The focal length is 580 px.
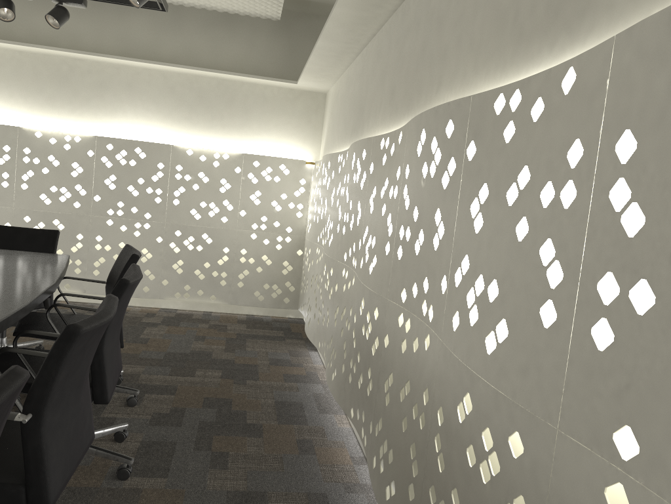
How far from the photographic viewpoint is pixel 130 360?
11.6ft

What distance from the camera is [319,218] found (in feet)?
14.2

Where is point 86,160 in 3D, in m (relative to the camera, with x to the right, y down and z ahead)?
(-2.04, -0.75, 4.74)

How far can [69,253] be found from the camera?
4.80 metres

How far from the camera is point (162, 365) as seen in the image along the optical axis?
11.5 feet

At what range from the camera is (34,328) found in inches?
102

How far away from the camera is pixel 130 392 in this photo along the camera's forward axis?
9.29 feet

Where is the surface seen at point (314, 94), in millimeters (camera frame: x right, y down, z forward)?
(-187, -1378, 5103)

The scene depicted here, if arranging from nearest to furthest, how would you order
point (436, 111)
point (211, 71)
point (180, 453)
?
point (436, 111) → point (180, 453) → point (211, 71)

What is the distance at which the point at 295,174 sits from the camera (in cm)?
500

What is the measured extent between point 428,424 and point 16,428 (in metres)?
1.14

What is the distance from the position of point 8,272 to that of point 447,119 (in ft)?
6.29

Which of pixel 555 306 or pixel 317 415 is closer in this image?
pixel 555 306

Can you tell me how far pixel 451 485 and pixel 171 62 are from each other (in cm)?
443

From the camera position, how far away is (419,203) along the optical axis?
6.12 ft

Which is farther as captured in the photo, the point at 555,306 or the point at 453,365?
the point at 453,365

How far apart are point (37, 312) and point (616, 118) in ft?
9.30

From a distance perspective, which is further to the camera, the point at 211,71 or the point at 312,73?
the point at 211,71

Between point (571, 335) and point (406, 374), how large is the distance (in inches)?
37.7

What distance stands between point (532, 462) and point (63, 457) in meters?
1.11

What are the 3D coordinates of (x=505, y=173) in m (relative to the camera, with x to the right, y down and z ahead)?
(0.38, -0.17, 1.29)

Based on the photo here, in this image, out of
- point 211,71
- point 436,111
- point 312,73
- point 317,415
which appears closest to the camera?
point 436,111

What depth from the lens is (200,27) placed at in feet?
16.1
